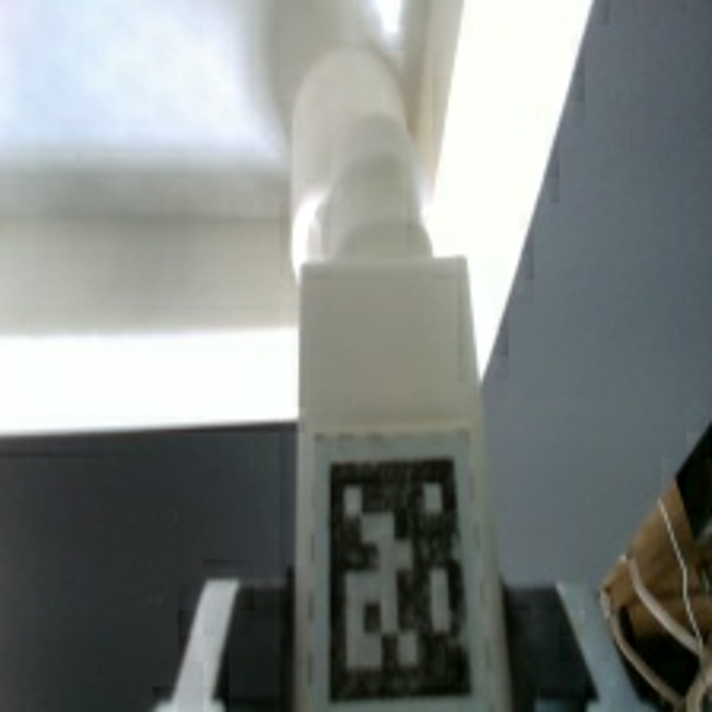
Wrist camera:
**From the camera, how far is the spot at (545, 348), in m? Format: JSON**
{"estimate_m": 0.208}

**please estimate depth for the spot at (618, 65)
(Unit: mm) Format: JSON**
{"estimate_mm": 149}

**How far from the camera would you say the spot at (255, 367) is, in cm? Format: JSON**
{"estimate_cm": 14.7}

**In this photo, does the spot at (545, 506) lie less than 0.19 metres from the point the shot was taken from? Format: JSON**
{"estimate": false}

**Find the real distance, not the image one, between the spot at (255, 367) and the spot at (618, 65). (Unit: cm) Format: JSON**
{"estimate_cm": 11.8}

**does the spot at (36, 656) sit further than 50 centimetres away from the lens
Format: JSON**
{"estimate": false}

